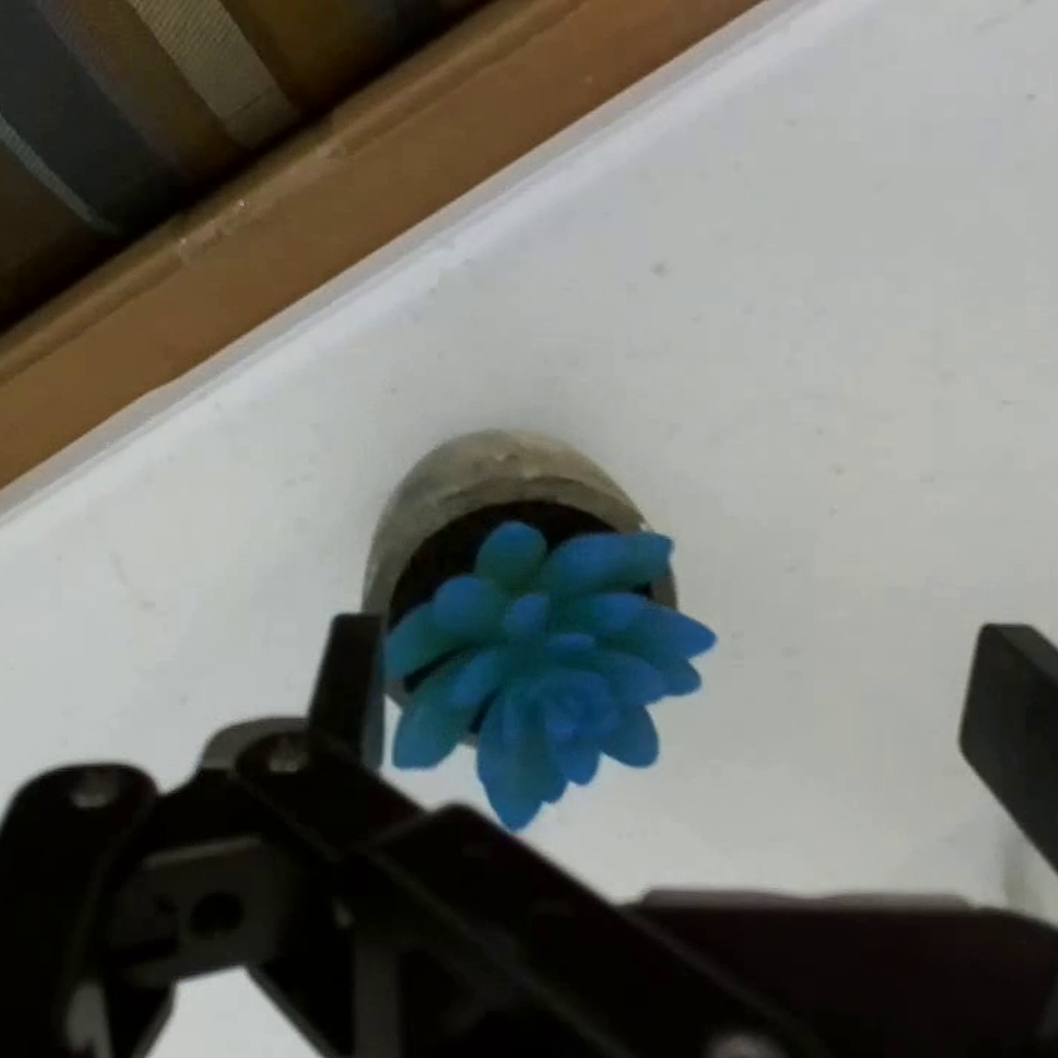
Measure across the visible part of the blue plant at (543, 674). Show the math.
Actual span: about 4.4 cm
Edge pixels: (481, 547), (593, 775)
Apparent span = sqrt((593 - 481)^2 + (775 - 547)^2) = 254 px
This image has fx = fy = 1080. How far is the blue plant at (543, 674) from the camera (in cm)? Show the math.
Distance = focal length * actual span / apparent span = 1080 * 4.4 / 254 = 18.7 cm
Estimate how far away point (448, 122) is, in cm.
24.0
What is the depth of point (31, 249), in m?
0.27
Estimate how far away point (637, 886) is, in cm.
29.6
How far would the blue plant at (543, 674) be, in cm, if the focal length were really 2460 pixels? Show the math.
Distance = focal length * actual span / apparent span = 2460 * 4.4 / 254 = 42.6 cm
